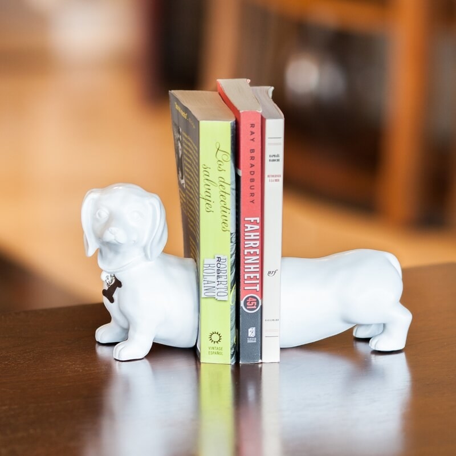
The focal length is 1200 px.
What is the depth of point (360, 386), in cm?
98.7
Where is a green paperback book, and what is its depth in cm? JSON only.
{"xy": [208, 211], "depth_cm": 99.6}
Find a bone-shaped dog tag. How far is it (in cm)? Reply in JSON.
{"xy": [112, 289], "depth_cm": 102.6}
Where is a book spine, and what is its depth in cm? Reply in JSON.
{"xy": [250, 236], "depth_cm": 100.3}
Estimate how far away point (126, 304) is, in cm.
101.9
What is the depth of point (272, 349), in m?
1.031
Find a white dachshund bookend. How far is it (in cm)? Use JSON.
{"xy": [139, 272], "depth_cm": 101.4}
